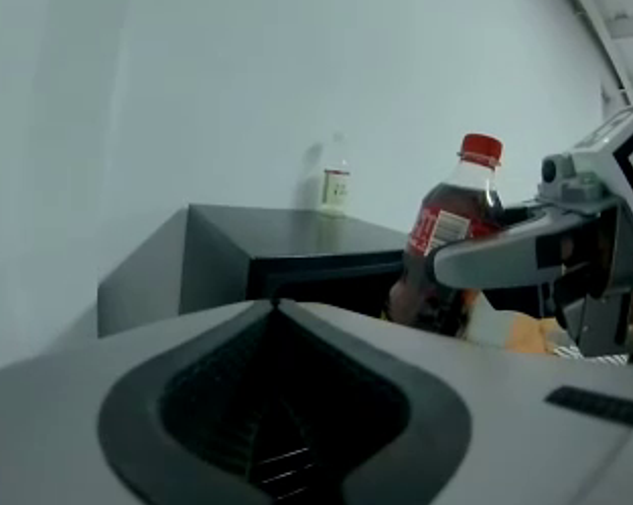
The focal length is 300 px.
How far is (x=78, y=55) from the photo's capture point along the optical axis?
0.351 metres

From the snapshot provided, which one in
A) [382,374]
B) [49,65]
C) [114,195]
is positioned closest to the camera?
[382,374]

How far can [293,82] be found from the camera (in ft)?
2.157

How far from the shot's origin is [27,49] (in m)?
0.289

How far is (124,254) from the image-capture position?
1.899ft

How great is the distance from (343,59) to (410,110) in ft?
0.965

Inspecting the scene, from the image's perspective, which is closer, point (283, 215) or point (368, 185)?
point (283, 215)

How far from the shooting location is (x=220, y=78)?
22.17 inches

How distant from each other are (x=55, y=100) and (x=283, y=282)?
482 mm

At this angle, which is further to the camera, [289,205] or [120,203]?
[289,205]

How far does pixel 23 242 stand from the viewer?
1.304ft

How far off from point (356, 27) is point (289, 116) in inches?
13.75

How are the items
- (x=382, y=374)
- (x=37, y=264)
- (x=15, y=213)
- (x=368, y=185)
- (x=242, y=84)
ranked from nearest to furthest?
(x=382, y=374), (x=15, y=213), (x=37, y=264), (x=242, y=84), (x=368, y=185)

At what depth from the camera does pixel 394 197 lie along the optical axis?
941mm

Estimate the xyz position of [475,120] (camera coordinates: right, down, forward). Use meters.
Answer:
(0.653, -0.483, 1.095)

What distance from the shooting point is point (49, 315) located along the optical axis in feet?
1.517

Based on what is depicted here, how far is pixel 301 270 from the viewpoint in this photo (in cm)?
38.0

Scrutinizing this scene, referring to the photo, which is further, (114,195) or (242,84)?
(242,84)

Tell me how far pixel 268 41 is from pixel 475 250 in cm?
67.1

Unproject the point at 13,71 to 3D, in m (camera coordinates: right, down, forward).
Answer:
(-0.494, -0.258, 0.289)

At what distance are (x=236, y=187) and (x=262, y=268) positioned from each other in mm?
378

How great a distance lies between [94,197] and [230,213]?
258mm

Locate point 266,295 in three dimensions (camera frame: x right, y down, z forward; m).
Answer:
(-0.056, 0.050, 0.361)
